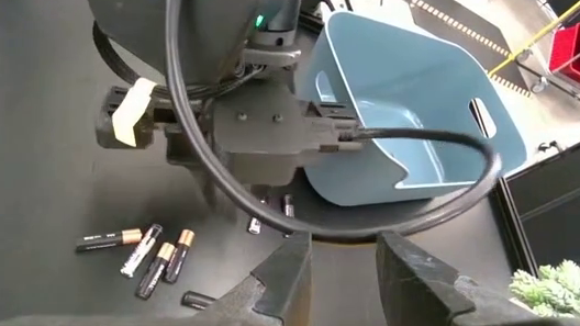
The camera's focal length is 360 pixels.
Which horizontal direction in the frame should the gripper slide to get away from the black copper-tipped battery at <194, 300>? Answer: right
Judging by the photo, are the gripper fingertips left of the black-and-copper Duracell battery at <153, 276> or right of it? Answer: right
